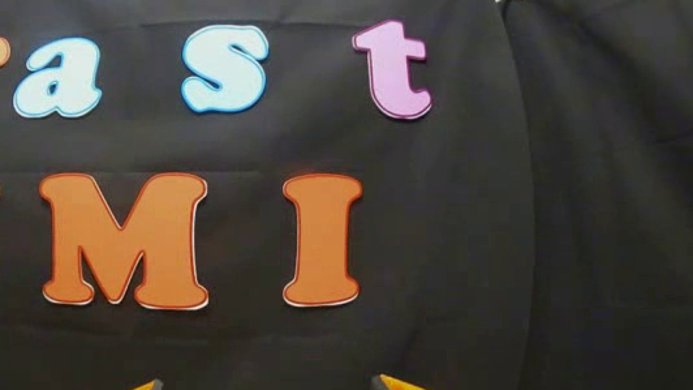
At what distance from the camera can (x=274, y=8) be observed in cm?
89.0

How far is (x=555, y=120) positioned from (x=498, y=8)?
0.447m

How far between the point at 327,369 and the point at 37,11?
3.876ft

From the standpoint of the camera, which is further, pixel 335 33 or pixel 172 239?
pixel 335 33

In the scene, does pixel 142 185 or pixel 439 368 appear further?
pixel 439 368

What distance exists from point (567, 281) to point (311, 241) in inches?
24.92

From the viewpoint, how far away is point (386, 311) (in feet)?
2.762

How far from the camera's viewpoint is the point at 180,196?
0.750m

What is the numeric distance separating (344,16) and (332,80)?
0.223m

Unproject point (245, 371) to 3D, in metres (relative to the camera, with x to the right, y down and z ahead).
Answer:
(-0.187, 0.400, 0.747)

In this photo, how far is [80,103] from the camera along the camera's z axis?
70.8cm

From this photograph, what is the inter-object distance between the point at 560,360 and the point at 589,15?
3.203ft

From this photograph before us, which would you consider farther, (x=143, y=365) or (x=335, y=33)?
(x=335, y=33)

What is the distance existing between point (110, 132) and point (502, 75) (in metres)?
0.982

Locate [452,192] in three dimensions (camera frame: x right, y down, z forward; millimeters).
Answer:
(245, -7, 933)

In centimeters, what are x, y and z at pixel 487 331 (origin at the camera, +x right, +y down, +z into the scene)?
(34.9, 35.8, 90.4)

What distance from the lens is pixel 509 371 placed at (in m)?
0.916

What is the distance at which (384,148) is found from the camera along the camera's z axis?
0.900 metres

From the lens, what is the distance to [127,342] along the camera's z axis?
68.6 cm

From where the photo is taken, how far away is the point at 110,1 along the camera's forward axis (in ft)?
2.558

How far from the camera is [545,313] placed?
925 millimetres
